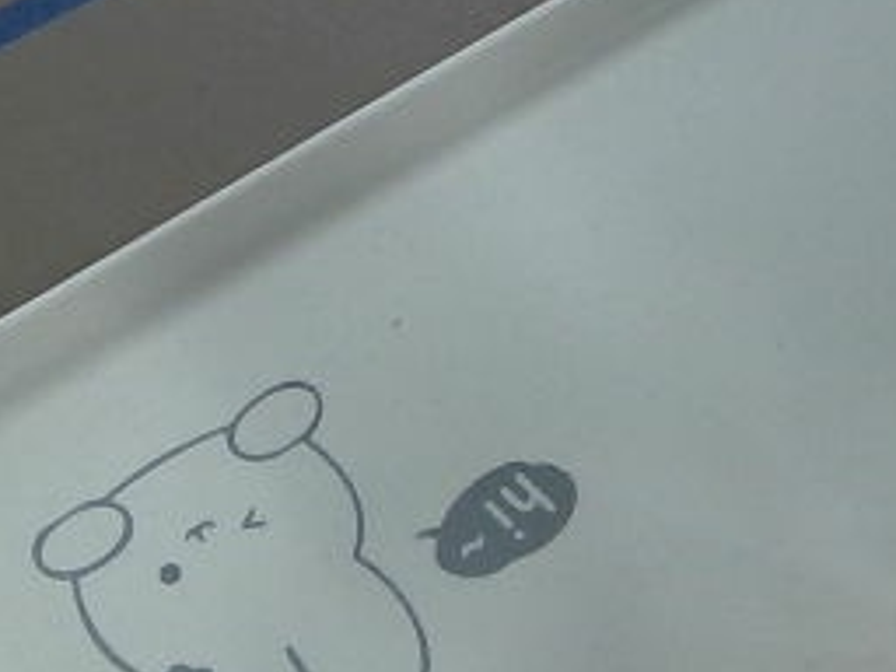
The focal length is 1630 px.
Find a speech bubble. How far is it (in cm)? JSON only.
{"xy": [516, 505], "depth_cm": 28.9}
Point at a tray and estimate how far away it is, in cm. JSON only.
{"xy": [453, 551], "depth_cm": 28.6}
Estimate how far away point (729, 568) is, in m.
0.280
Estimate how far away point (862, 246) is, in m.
0.308
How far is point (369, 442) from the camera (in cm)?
29.7
